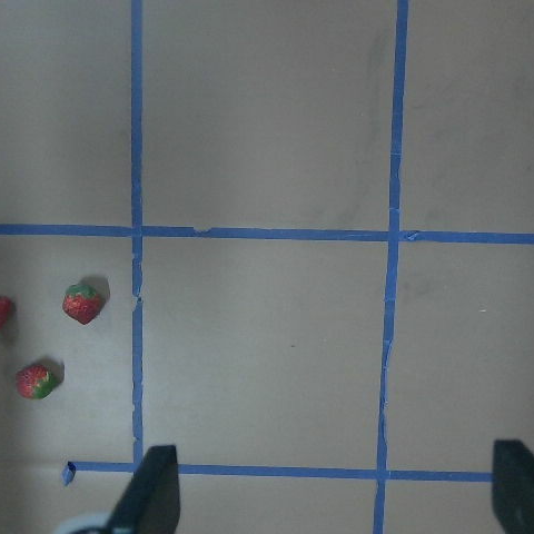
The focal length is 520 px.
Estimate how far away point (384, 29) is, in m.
0.463
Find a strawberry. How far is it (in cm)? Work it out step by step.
Location: (82, 305)
Endpoints: (65, 292), (98, 313)
Span in pixels = √((98 - 65)² + (313 - 292)²) = 39 px
Physical span ≈ 3.4 cm
Depth = focal length × physical span / span in pixels = 520 × 3.4 / 39 = 45.3 cm
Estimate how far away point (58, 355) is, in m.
0.504
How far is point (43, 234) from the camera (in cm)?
49.0
